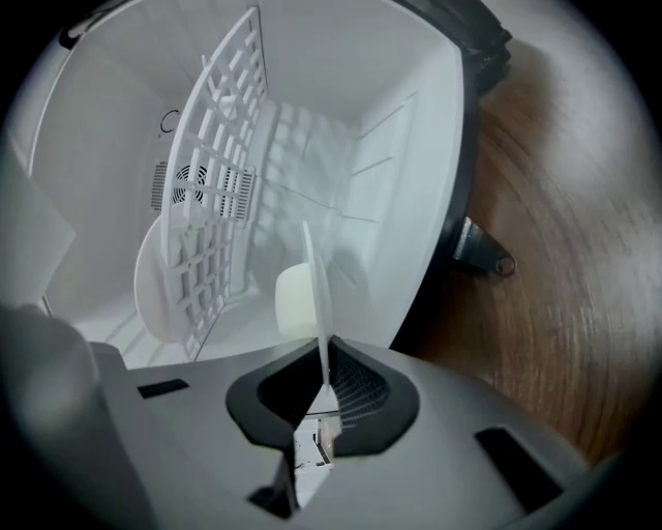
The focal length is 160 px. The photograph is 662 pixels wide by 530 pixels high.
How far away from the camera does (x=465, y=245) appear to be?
92 mm

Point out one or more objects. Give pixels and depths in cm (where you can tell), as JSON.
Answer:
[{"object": "open fridge", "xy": [414, 134], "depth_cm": 10.4}, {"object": "plate", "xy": [321, 312]}, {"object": "wire shelf", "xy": [223, 175]}]

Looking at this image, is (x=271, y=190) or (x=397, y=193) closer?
(x=397, y=193)

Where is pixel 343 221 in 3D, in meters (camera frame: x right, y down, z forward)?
(0.019, -0.063, 0.225)

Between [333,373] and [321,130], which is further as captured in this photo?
[321,130]

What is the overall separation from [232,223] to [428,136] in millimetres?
265

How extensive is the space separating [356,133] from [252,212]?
22.2 cm

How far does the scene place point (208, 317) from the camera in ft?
0.564

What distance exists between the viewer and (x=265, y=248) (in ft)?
0.875

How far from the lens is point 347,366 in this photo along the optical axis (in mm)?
83

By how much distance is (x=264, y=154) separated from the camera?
0.702ft

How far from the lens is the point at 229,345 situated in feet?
0.547

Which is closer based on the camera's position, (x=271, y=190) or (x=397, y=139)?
(x=397, y=139)

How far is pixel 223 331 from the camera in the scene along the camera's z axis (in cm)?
18.3

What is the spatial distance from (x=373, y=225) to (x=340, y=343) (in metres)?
0.111

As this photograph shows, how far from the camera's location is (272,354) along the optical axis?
0.076m

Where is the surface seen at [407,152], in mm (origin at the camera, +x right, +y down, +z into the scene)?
(67, -98, 113)

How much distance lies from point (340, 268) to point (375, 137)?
182mm
